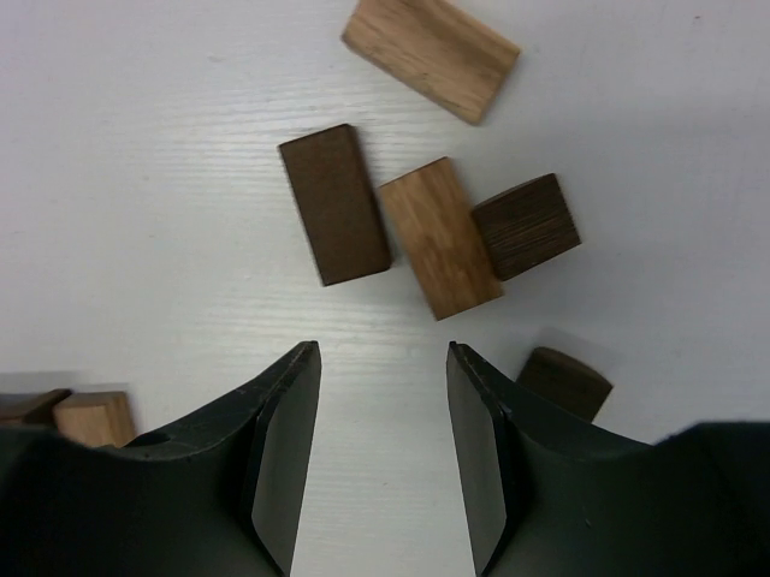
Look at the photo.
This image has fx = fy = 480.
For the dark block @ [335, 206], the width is 3 centimeters.
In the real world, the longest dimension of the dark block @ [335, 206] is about 6 centimeters.
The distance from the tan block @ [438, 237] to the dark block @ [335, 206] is 4 centimeters.
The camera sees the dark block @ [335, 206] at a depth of 19 centimeters.
